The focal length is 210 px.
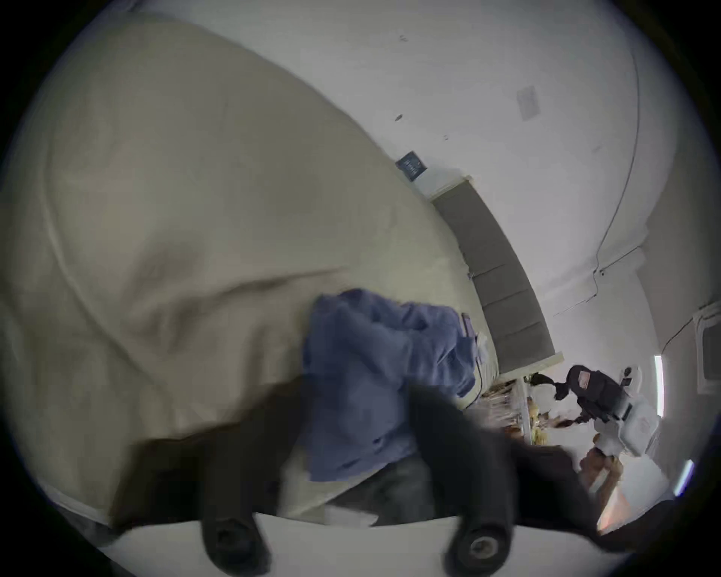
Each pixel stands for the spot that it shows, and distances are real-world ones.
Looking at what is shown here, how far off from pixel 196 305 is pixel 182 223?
0.064 m

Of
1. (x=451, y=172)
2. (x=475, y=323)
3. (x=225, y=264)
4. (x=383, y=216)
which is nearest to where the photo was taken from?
(x=225, y=264)

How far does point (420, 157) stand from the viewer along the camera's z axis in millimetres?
1074

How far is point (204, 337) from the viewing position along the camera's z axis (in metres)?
0.106

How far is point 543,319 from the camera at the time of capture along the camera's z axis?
2.309 ft

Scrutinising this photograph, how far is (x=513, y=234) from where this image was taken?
5.528ft

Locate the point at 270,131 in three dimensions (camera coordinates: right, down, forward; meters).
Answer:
(-0.135, -0.235, 0.241)

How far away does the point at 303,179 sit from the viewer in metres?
0.258

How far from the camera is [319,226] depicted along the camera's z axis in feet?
0.803

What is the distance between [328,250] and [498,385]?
3.169ft

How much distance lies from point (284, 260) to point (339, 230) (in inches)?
4.48

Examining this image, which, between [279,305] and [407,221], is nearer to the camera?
[279,305]

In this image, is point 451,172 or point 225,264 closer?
point 225,264

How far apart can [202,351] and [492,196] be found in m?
1.869

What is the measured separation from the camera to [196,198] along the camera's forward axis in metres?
0.128

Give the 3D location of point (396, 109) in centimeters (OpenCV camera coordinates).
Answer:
(17.8, -89.4, 80.5)

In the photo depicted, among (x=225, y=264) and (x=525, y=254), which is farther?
(x=525, y=254)

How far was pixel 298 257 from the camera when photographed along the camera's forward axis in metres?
0.197

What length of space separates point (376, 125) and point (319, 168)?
871mm

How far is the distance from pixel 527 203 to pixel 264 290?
7.090ft

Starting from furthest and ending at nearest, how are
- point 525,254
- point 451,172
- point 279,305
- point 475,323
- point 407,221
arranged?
1. point 525,254
2. point 451,172
3. point 475,323
4. point 407,221
5. point 279,305

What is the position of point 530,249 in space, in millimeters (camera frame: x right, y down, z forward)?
(1644, -387, 1625)

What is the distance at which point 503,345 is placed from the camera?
79.1 centimetres
